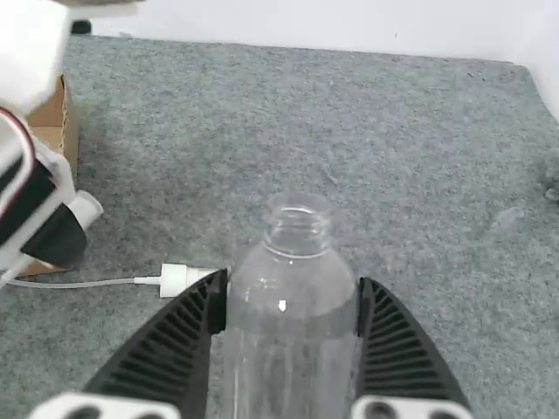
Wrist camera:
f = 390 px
From where the picture was taken, the spot at (233, 152) is about 36.8 cm away.
The 3D distance between the open bottle at (294, 263) and the spot at (233, 142) comes to 26.6 cm.
The distance from the camera to the open bottle at (294, 263) is 12.7 cm.
The vector from the spot at (132, 349) to the spot at (528, 321) has a length of 32.6 cm.
